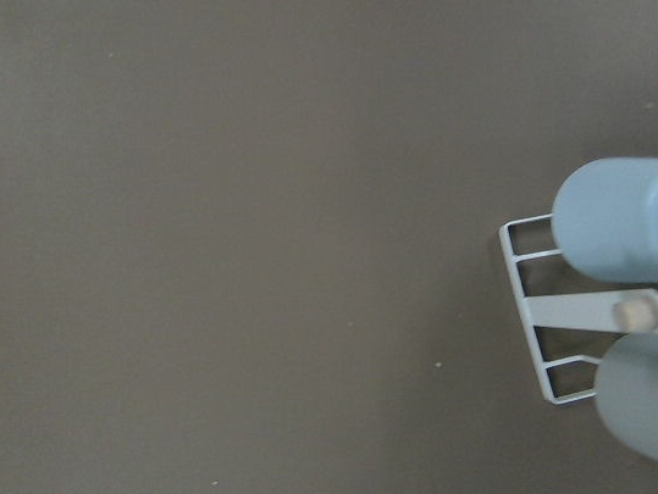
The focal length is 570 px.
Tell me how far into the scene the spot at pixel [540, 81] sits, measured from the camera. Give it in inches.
16.9 inches

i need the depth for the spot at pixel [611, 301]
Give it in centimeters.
25.3 centimeters

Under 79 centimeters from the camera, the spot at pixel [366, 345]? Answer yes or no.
yes

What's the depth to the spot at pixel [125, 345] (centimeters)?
41.2 centimeters

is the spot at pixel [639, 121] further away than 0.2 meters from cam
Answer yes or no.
yes

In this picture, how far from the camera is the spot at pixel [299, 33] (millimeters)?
438 millimeters

